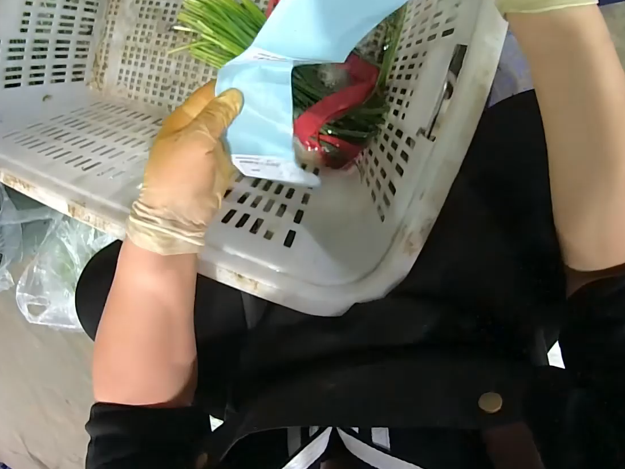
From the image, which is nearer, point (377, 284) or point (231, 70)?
point (231, 70)

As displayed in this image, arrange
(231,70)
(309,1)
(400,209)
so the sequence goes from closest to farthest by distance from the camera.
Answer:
(309,1), (231,70), (400,209)

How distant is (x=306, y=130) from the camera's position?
57.9 centimetres

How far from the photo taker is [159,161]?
21.5 centimetres

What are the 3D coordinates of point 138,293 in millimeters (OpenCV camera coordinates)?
(-130, 46, 239)

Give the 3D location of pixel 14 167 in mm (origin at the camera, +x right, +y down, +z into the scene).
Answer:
(-383, -86, 329)

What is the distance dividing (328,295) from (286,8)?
0.254m

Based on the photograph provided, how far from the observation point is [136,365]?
9.70 inches

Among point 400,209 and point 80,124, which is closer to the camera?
point 400,209

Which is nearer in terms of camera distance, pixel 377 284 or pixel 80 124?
pixel 377 284

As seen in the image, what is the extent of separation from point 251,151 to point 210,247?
0.440 feet

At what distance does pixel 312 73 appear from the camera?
568 millimetres

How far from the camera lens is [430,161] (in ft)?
0.951

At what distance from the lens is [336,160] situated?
0.623 m

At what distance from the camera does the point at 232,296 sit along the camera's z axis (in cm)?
34.9

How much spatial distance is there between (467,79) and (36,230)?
73.8 centimetres

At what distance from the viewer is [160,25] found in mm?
551

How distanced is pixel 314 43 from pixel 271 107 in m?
0.067

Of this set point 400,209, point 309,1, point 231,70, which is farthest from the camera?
point 400,209

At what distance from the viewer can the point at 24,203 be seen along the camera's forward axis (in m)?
0.438

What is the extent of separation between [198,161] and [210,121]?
0.030m

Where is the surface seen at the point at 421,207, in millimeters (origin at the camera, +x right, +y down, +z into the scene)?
(94, -22, 291)

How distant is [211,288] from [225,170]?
13.3cm
